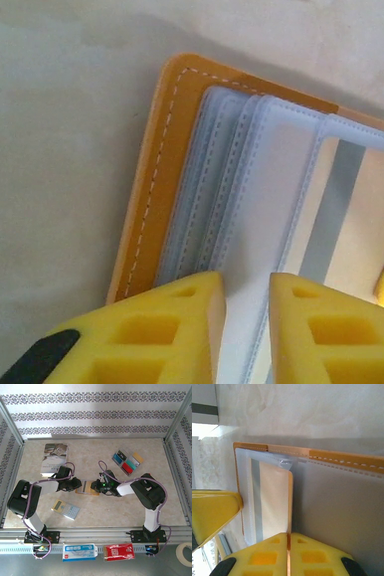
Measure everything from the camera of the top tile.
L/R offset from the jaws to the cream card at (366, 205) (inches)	1.5 to the right
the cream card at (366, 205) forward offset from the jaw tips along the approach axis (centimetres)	3.0
